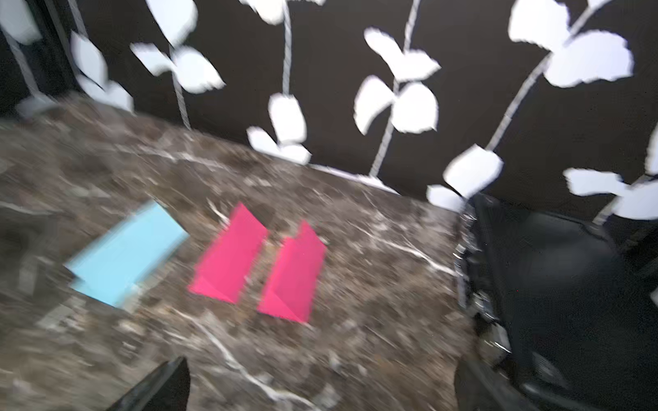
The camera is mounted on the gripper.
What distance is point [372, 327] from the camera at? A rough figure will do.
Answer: about 13 in
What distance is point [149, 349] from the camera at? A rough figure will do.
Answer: about 11 in
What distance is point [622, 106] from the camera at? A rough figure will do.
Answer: about 16 in
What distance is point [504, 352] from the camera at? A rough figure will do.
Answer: about 11 in
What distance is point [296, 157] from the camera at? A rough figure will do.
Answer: about 23 in
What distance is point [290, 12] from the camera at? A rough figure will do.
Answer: about 17 in
